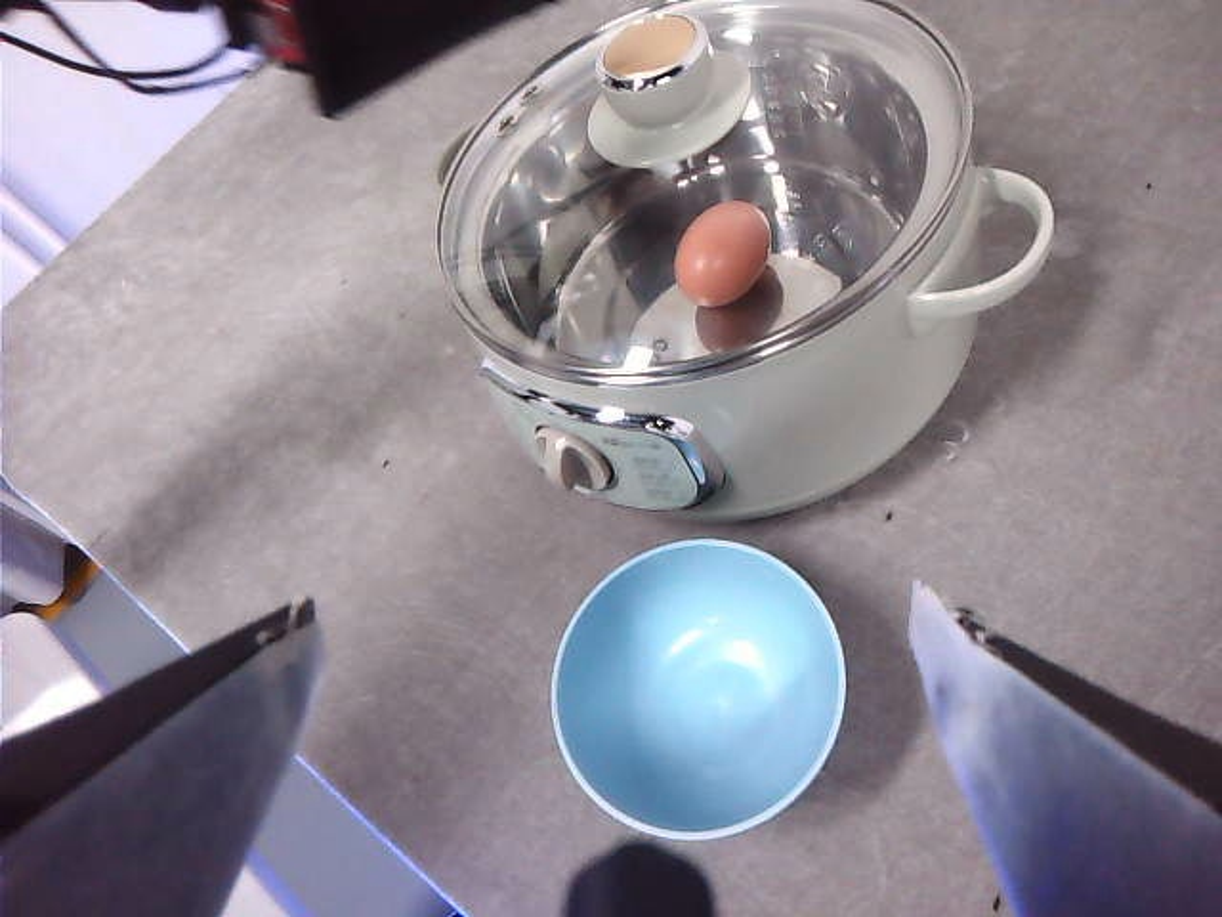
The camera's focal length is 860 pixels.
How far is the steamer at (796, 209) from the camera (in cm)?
36.0
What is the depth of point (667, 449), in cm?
35.0
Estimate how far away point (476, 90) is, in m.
0.724
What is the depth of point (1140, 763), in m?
0.068
